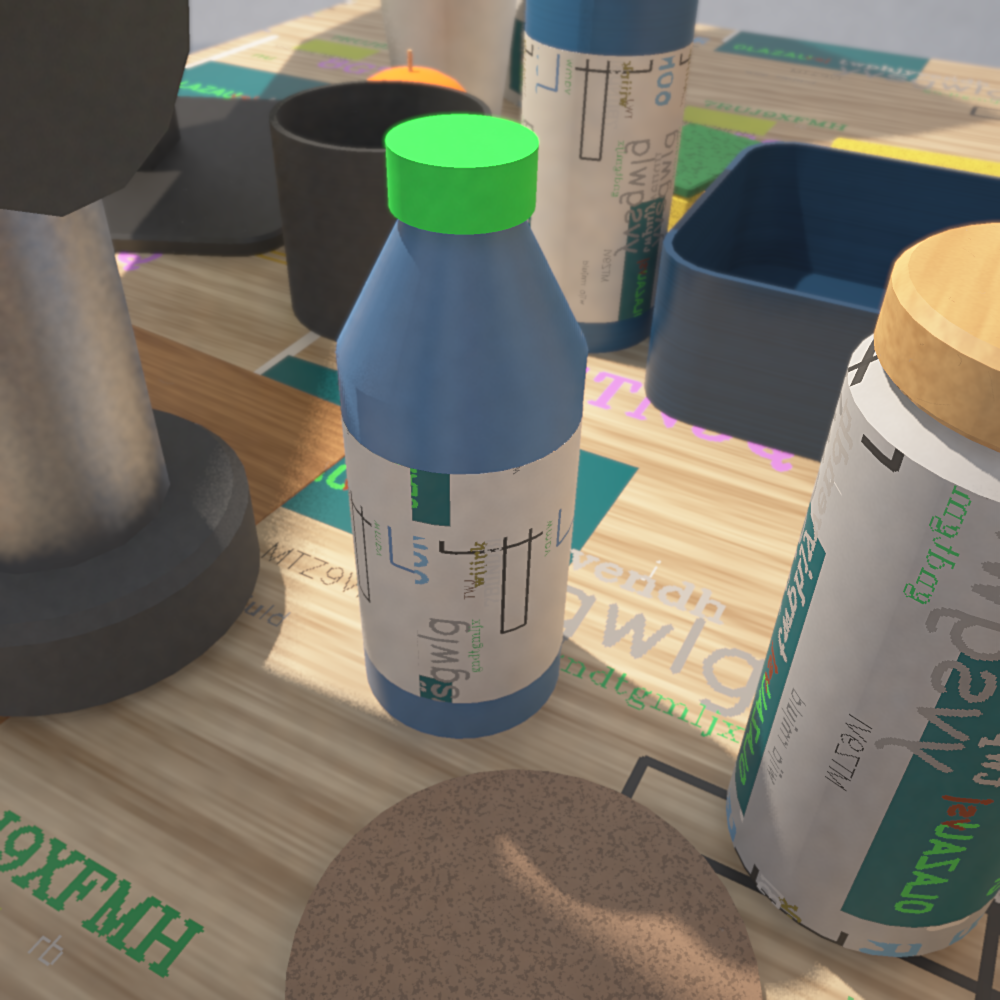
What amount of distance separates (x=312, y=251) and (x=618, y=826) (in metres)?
0.268

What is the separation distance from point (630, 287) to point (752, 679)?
0.189 metres

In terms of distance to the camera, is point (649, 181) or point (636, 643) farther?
point (649, 181)

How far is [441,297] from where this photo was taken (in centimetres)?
19.5

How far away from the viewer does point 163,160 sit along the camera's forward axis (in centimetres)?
56.2

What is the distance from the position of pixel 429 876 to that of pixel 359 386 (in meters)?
0.115

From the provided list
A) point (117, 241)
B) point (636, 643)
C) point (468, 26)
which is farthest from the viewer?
point (468, 26)

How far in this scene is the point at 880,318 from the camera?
0.161 metres

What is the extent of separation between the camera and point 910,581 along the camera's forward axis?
0.158 m

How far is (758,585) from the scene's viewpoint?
31.5 cm

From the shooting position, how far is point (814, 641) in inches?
7.24

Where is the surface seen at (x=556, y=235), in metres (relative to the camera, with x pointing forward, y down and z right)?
(0.396, -0.107, 0.023)

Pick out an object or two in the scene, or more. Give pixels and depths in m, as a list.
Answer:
- bottle [462, 435]: 0.203 m

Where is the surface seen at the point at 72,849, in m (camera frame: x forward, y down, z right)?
(0.237, 0.084, -0.103)

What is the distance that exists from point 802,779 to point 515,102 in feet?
1.935

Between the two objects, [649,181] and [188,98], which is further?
[188,98]

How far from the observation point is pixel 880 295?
467 mm

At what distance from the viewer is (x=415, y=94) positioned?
1.448 feet
